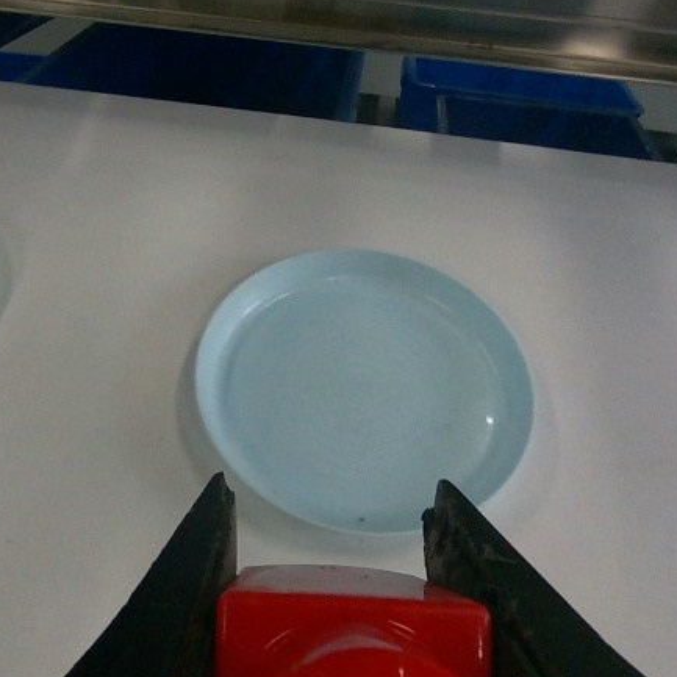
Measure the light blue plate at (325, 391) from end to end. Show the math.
Physical size ≈ 18.2 cm
Opposite edges: (197, 391), (530, 391)
Size in the image = 530 - 197 = 333 px
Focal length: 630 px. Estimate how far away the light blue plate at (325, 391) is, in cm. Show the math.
Distance = focal length × physical size / size in the image = 630 × 18.2 / 333 = 34.4 cm
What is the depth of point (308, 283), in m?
0.396
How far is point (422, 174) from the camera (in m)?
0.477
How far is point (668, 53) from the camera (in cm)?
41.8
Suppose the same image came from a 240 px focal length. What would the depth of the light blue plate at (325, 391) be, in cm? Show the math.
Distance = focal length × physical size / size in the image = 240 × 18.2 / 333 = 13.1 cm
